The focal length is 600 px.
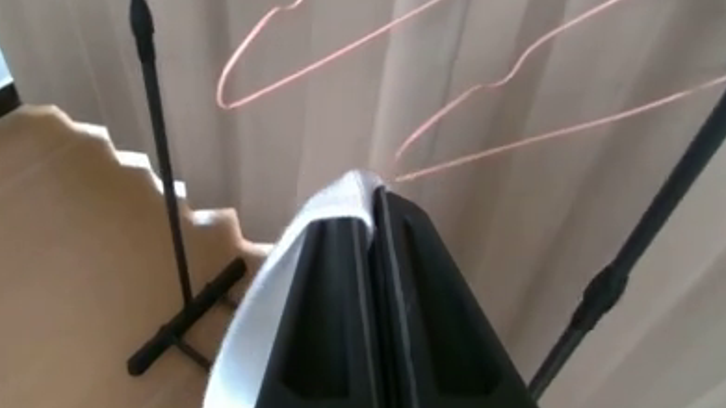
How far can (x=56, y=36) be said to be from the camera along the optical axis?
5.158 feet

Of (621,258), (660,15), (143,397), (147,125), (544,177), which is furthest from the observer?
(147,125)

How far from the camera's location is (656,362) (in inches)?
42.04

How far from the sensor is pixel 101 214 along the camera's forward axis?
65.91 inches

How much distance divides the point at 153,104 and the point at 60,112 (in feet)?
3.58

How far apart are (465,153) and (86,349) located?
1.01 m

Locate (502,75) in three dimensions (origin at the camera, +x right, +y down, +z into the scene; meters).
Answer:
(0.205, -0.191, 0.925)

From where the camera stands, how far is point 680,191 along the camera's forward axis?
0.51 metres

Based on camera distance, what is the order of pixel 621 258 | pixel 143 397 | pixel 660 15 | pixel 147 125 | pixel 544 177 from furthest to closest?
pixel 147 125
pixel 143 397
pixel 544 177
pixel 660 15
pixel 621 258

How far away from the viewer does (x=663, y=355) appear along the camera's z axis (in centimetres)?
104.5

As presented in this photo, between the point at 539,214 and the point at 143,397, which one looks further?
the point at 143,397

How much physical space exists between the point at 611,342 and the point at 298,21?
792 mm

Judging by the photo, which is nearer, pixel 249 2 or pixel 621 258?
pixel 621 258

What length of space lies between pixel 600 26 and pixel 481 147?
306mm

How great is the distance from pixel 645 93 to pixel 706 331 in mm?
410

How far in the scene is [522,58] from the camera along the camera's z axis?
0.87 m

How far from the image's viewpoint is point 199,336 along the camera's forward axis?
1.45m

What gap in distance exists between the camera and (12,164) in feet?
5.75

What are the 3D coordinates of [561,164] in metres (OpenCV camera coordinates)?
(0.293, -0.058, 0.921)

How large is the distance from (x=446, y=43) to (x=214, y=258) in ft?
3.18

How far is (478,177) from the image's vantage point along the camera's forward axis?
104.6 cm

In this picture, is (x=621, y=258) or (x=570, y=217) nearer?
(x=621, y=258)

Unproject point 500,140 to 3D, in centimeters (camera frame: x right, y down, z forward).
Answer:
(21.2, -9.9, 96.5)
